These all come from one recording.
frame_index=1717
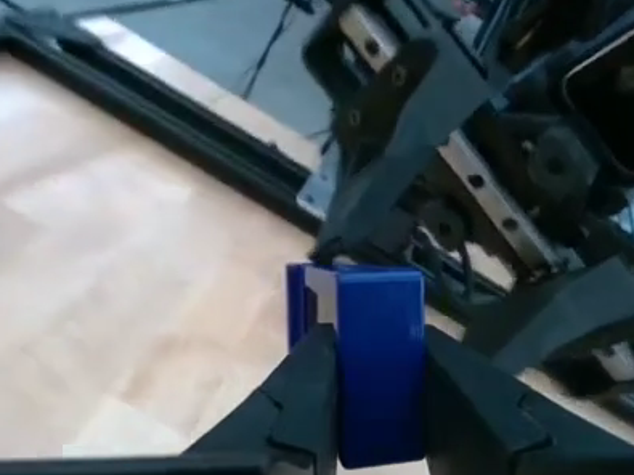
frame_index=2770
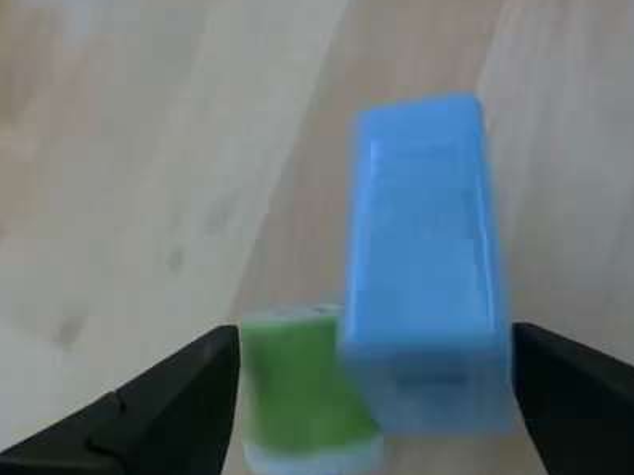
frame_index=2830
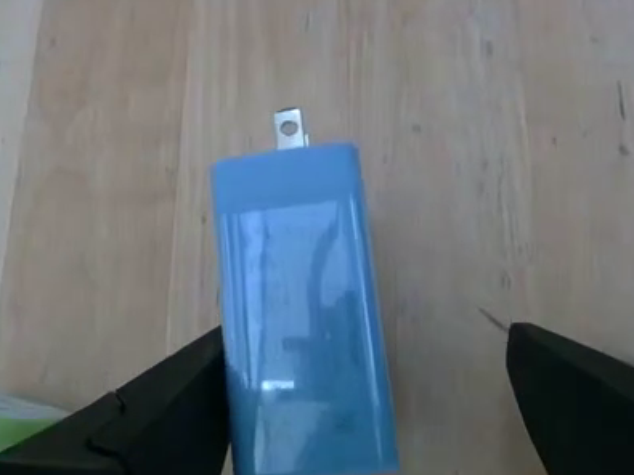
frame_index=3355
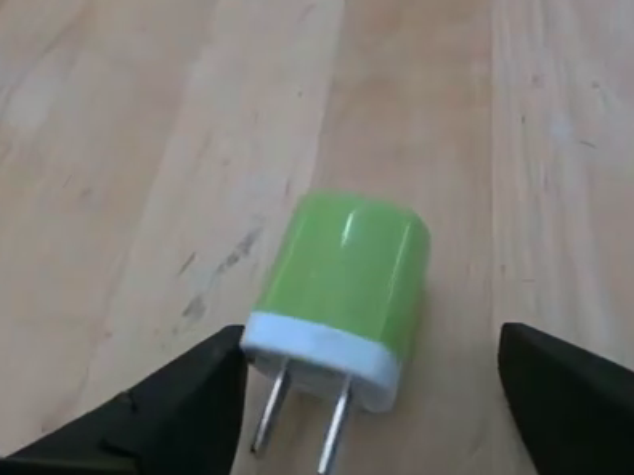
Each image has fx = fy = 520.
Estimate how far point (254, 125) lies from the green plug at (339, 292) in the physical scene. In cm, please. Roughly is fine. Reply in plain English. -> roughly 8 cm
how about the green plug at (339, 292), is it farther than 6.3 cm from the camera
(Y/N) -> Y.
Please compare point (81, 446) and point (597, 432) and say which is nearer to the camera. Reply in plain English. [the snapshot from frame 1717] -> That's point (597, 432).
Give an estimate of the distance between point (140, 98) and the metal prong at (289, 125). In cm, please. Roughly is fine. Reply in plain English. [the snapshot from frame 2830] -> I get 4 cm.
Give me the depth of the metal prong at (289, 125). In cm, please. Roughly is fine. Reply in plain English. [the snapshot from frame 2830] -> Roughly 14 cm from the viewpoint.
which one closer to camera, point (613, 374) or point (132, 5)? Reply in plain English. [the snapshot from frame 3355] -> I'd say point (613, 374).
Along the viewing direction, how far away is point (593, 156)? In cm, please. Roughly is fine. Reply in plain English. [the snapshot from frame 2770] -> 13 cm or so.
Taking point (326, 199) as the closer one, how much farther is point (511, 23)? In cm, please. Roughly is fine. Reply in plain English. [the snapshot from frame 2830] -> Point (511, 23) is 5 cm farther back.
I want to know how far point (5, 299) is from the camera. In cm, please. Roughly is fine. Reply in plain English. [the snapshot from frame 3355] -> It's about 14 cm away.
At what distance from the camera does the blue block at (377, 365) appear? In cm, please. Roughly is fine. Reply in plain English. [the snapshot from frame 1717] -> 9 cm, roughly.
